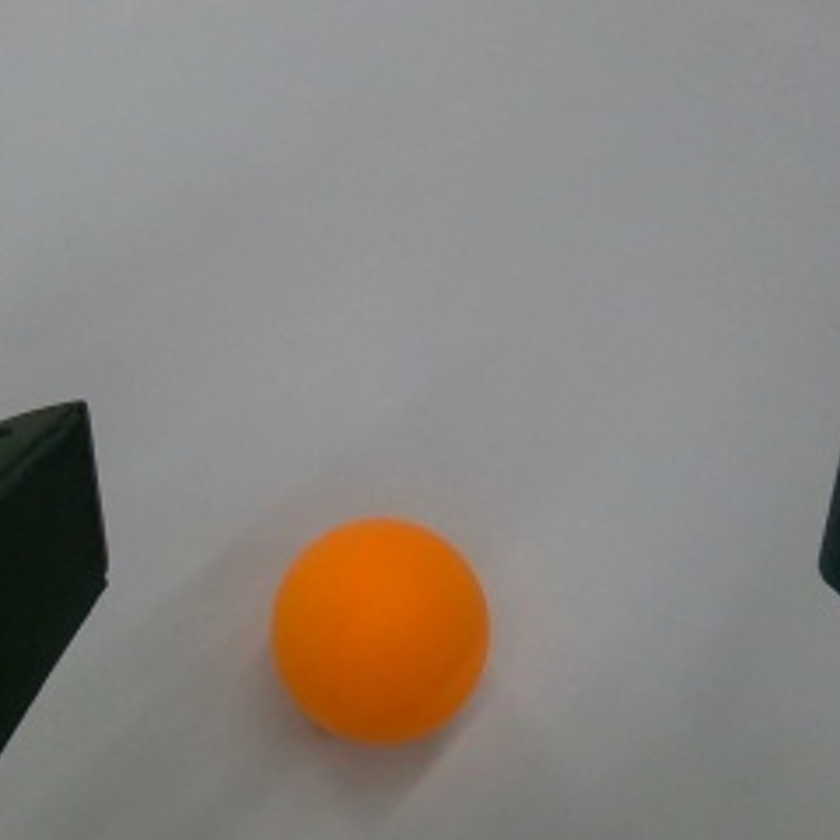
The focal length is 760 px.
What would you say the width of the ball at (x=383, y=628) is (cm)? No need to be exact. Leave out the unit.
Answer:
4
